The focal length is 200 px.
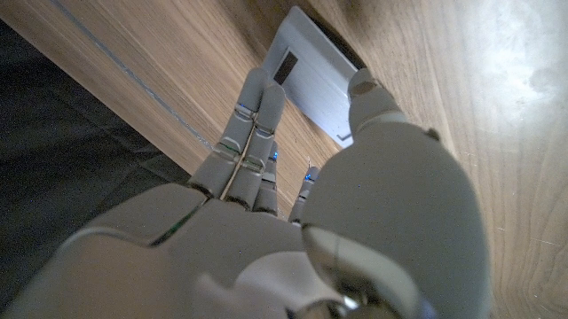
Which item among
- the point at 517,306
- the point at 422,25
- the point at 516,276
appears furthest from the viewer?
the point at 517,306

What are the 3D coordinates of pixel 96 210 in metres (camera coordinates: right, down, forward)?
(-0.446, 0.095, 0.460)

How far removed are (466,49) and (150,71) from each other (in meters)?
0.36

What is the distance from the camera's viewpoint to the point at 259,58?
194 millimetres

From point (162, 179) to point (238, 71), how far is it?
46.6 cm

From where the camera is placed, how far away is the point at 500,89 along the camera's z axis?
13.2cm

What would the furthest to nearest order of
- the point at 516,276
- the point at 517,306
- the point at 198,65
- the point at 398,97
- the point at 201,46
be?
1. the point at 517,306
2. the point at 516,276
3. the point at 198,65
4. the point at 201,46
5. the point at 398,97

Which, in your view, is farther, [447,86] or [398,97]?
[398,97]

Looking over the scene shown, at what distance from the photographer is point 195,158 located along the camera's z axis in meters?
0.48

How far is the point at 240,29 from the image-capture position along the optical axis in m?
0.18

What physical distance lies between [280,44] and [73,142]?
56.5 centimetres

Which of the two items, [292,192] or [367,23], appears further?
[292,192]

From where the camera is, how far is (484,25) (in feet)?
0.37

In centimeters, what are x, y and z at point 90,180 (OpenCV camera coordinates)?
(-45.5, 2.9, 45.6)

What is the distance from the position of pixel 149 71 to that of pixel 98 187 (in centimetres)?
34.4

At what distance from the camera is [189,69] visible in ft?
0.82

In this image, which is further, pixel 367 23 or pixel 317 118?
pixel 317 118

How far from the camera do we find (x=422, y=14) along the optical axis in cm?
12.2

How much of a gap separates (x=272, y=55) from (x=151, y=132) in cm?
46.5

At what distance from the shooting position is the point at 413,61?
0.14 meters

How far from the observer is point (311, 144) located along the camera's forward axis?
25.7cm

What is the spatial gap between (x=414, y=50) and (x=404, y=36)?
1.1 centimetres

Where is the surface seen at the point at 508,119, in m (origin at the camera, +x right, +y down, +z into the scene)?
(0.160, -0.032, 0.142)
